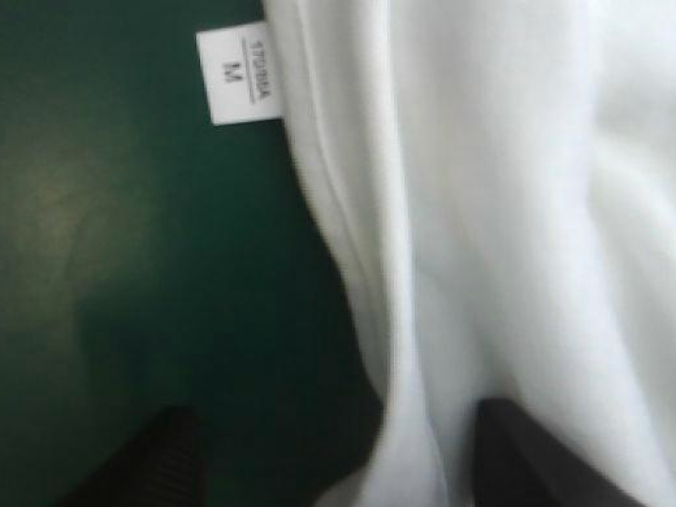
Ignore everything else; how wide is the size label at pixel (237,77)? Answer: roughly 0.4 inches
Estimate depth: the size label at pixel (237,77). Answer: roughly 4.2 inches
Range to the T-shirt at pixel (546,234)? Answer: roughly 4.2 inches
